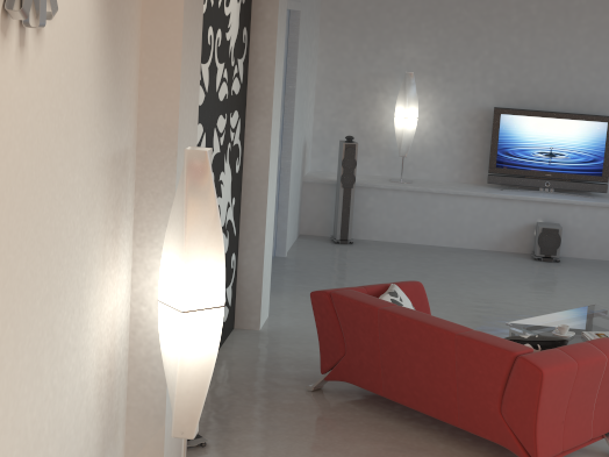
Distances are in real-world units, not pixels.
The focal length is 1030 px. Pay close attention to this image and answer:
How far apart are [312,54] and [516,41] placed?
2.34m

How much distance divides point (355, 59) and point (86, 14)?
7.87 meters

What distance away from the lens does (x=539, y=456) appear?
5.50 m

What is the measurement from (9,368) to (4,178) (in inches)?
27.2

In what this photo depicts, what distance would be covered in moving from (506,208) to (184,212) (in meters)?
7.19

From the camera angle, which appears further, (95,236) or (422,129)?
(422,129)

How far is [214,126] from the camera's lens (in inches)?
263

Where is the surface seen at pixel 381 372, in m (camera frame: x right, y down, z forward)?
(0.47, 0.87, 6.27)

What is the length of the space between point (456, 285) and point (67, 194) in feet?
20.2

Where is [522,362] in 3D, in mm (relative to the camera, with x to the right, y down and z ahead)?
(1145, 703, 5382)

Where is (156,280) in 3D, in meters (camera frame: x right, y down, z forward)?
(-0.72, 0.25, 5.11)

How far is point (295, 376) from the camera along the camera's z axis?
23.2 feet

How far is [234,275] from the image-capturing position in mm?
7862

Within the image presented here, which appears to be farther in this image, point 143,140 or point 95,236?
point 143,140

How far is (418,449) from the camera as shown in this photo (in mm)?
5967

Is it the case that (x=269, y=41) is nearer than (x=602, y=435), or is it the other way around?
(x=602, y=435)

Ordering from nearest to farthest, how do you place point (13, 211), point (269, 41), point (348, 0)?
point (13, 211) < point (269, 41) < point (348, 0)

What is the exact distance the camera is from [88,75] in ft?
13.9

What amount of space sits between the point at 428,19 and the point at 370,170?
1.87 m

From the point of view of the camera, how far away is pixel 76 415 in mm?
4498

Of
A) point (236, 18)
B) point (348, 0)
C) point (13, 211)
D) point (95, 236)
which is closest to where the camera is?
point (13, 211)

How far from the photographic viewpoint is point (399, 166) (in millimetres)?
11974

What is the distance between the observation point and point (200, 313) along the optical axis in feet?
15.7
